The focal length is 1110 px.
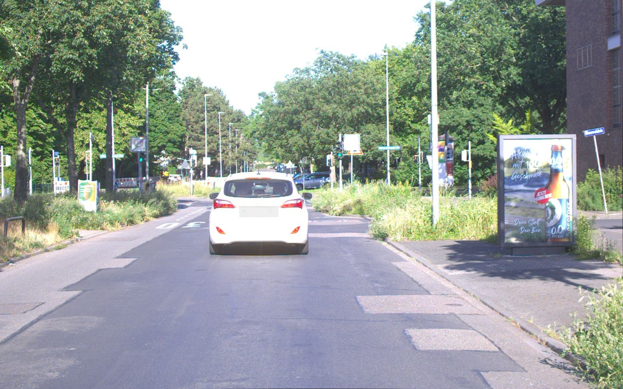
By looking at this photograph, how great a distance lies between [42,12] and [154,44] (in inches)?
155

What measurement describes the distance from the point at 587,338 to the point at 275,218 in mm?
9340

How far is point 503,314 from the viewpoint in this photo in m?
12.2

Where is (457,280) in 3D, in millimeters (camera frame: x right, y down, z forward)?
(2078, 1256, 15592)

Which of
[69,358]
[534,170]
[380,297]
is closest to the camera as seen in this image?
[69,358]

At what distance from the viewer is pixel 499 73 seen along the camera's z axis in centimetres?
5942

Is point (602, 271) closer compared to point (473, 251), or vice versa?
point (602, 271)

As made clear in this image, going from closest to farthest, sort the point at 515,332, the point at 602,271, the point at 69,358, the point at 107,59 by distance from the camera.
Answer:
1. the point at 69,358
2. the point at 515,332
3. the point at 602,271
4. the point at 107,59

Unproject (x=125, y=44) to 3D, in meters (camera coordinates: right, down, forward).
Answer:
(-5.65, -4.46, 34.12)

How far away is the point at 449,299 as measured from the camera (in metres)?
13.4

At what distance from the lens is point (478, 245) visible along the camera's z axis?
2142 centimetres

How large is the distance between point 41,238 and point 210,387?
1496cm

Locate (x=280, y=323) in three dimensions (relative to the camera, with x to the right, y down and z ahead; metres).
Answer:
(-0.29, 1.33, 11.23)

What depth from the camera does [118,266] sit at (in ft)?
58.3

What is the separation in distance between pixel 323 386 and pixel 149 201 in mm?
33884

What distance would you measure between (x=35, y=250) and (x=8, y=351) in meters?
11.8

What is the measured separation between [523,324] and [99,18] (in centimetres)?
2229

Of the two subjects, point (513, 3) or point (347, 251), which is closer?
point (347, 251)

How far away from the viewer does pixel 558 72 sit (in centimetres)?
5643

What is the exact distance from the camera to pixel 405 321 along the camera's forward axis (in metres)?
11.5

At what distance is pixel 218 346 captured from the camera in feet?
31.9

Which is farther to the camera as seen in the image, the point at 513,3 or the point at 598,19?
the point at 513,3

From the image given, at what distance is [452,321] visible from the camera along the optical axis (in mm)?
11490
